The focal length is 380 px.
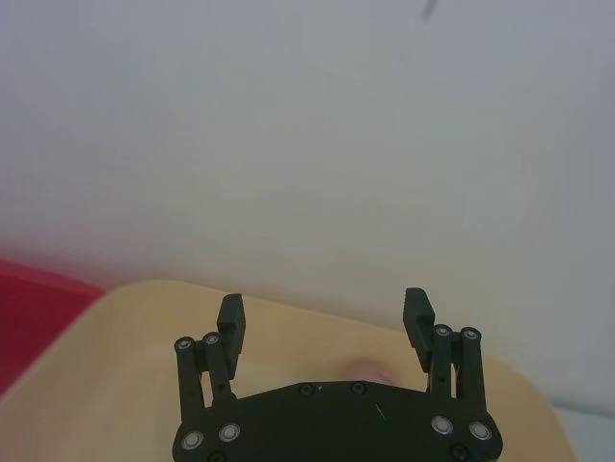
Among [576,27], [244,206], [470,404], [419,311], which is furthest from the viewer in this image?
[244,206]

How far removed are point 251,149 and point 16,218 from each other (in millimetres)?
242

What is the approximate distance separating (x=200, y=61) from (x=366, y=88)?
0.341 feet

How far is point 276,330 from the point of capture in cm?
30.6

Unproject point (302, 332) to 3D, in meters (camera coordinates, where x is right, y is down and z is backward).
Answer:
(-0.004, 0.081, -0.302)

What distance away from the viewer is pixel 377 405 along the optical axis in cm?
10.7

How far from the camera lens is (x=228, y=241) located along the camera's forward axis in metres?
0.304

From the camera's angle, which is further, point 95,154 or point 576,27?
point 95,154

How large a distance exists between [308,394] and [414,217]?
17.7 cm

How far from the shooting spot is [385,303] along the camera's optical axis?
11.93 inches

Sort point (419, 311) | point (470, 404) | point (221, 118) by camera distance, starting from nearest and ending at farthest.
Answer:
point (470, 404), point (419, 311), point (221, 118)

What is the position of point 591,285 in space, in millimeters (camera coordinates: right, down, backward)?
(201, 38, -264)

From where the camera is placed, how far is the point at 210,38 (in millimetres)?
225

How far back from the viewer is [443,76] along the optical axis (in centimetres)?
21.3

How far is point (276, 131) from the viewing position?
0.818ft

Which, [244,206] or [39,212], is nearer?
[244,206]

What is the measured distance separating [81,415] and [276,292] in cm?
17.0

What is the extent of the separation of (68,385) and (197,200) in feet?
0.514

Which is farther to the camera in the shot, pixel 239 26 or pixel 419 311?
pixel 239 26

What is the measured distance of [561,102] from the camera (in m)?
0.210

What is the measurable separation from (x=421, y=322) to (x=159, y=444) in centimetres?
23.4

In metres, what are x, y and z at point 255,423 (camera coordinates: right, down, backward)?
(-0.015, 0.054, -0.106)

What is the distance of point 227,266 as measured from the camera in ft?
1.041
